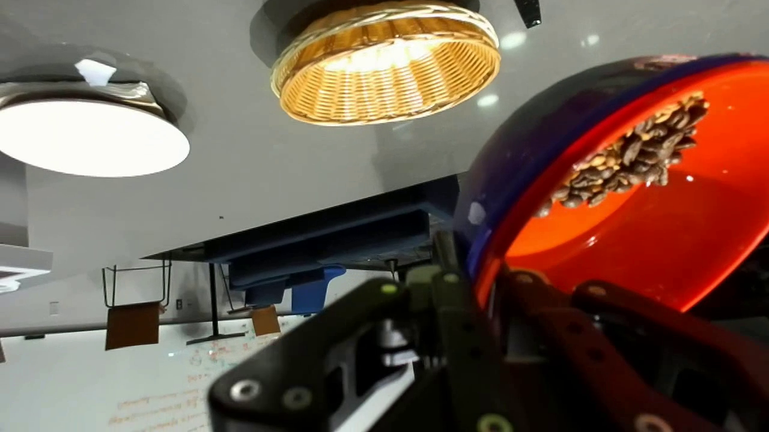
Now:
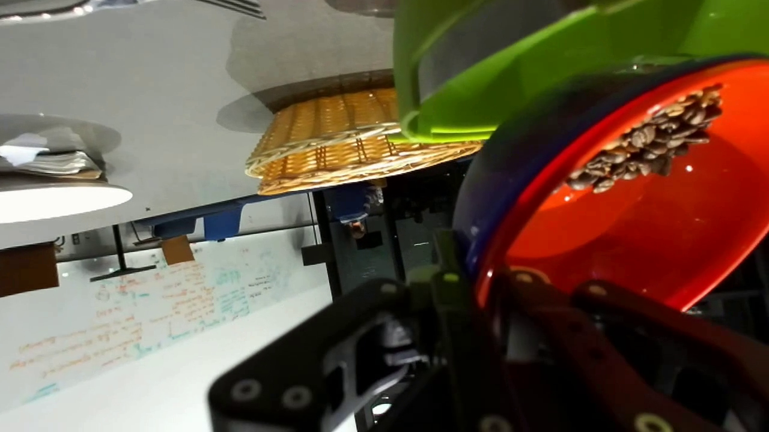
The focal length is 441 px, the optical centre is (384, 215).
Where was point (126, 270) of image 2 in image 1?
[218, 336]
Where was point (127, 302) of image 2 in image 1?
[215, 370]
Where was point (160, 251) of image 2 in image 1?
[250, 321]
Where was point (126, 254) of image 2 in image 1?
[220, 322]
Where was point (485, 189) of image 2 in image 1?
moved
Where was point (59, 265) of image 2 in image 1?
[161, 326]
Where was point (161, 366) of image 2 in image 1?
out of view
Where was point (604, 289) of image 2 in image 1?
on the gripper
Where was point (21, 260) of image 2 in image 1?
[131, 316]
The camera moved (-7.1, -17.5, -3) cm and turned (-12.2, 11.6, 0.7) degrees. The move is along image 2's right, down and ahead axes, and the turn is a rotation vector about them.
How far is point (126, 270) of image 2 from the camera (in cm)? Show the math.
Same point in image 1: (218, 336)
Lens distortion: small
With the camera's turn undone = (218, 336) rotated by (12.2, -11.6, -0.7) degrees = (116, 249)
Shift in y = 249 - 270 = -21 px
Pixels from centre = 249 - 215 = 34 px
Depth = (focal length · move down - pixels from centre · move ahead) / shift = (441 · (-17.5) - 34 · (-3)) / (-21) = (-7717.5 - (-102)) / (-21) = -7615.5 / (-21) = 362.6 cm
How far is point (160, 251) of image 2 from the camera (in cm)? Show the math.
Same point in image 1: (250, 321)
Lens distortion: small
With the camera's turn undone = (250, 321) rotated by (12.2, -11.6, -0.7) degrees = (151, 232)
Shift in y = 232 - 251 = -19 px
Pixels from centre = 232 - 215 = 17 px
Depth = (focal length · move down - pixels from centre · move ahead) / shift = (441 · (-17.5) - 17 · (-3)) / (-19) = (-7717.5 - (-51)) / (-19) = -7666.5 / (-19) = 403.5 cm
